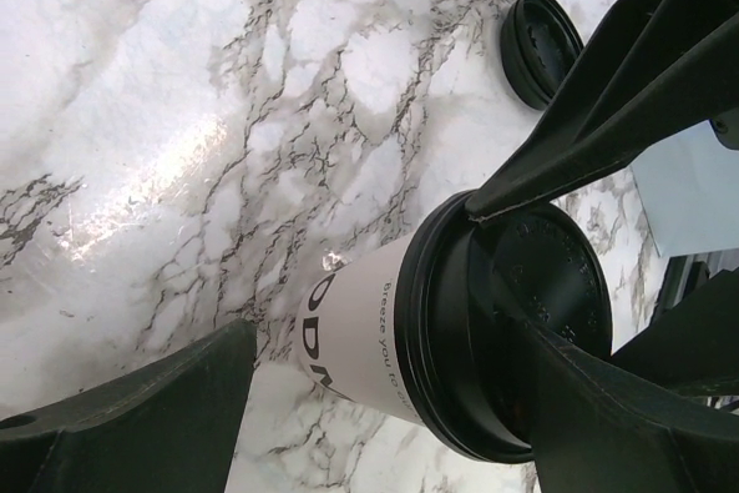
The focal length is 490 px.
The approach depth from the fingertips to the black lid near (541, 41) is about 298 mm.
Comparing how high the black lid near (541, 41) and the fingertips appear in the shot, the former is higher.
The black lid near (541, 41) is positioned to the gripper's right.
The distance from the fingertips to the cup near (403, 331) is 12 mm.
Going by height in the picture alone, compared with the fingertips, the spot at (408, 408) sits lower.
